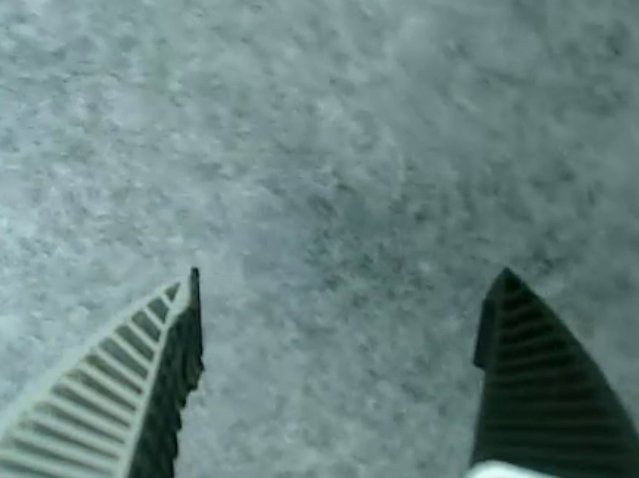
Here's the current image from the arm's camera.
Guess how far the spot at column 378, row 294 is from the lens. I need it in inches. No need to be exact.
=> 7 inches
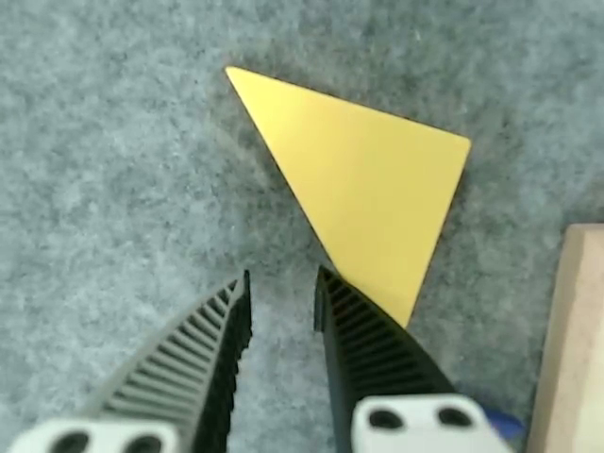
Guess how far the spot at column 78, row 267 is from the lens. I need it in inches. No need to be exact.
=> 5 inches
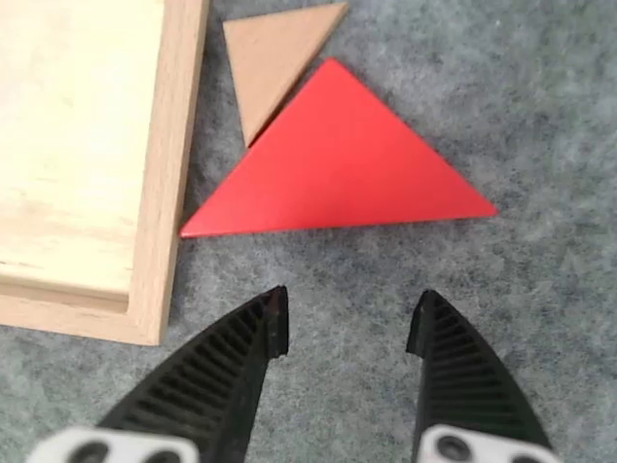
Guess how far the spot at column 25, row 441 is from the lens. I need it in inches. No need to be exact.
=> 6 inches
